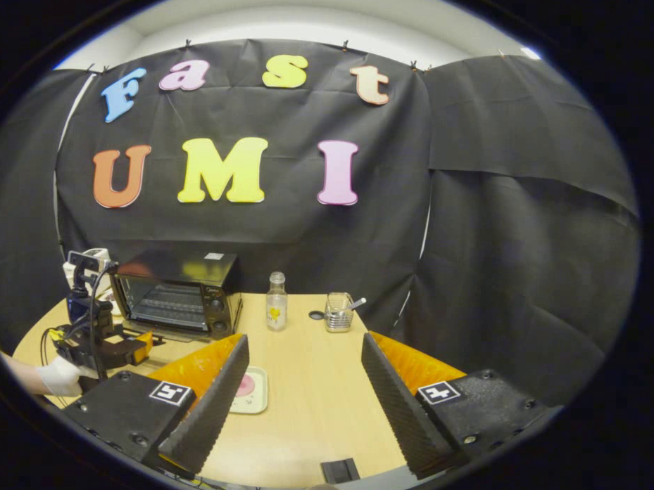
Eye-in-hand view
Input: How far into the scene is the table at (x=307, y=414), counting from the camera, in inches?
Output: Maybe 12.5 inches.
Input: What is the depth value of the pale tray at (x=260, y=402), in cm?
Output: About 33.2 centimetres.
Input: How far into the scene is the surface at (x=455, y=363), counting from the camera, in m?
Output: Roughly 0.666 metres.
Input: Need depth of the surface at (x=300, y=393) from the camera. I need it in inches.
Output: Approximately 14.8 inches.
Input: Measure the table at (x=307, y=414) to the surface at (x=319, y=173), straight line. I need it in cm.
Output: That's roughly 87.7 centimetres.
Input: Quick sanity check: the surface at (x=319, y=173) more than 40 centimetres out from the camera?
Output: Yep.
